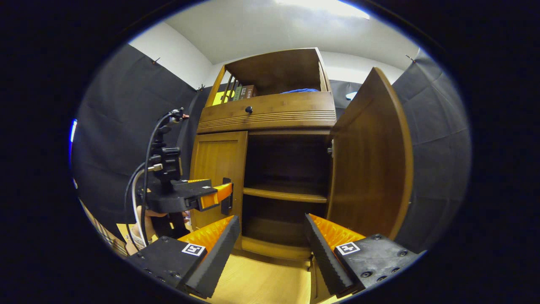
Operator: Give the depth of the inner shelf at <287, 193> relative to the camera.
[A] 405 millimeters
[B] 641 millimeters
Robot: A
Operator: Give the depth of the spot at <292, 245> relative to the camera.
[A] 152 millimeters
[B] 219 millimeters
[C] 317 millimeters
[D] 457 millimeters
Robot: D
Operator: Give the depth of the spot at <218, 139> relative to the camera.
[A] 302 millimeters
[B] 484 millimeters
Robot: B
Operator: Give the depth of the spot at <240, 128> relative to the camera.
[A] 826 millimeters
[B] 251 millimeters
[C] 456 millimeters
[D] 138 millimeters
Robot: C
